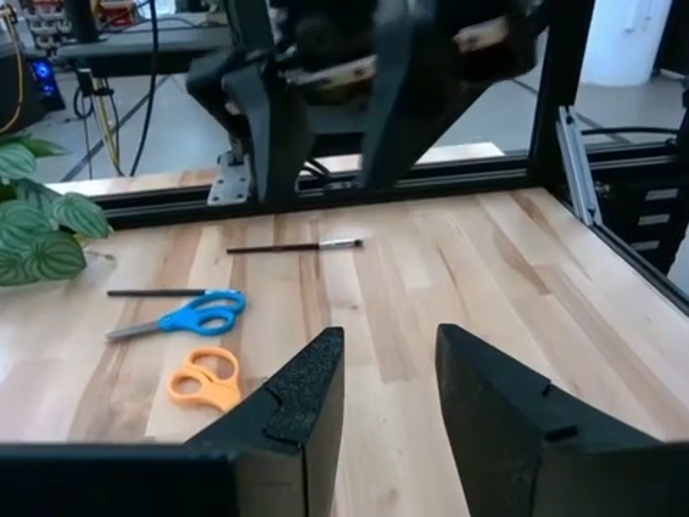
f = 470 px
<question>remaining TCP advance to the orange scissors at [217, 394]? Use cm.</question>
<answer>19.6</answer>
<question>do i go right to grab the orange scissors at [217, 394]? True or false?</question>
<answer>False</answer>
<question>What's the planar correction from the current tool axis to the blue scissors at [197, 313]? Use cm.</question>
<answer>left by 15.0, down by 13.5</answer>
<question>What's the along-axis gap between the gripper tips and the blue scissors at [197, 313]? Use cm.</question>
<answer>29.0</answer>
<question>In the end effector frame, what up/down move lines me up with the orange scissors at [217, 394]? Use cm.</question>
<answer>down by 15.5</answer>
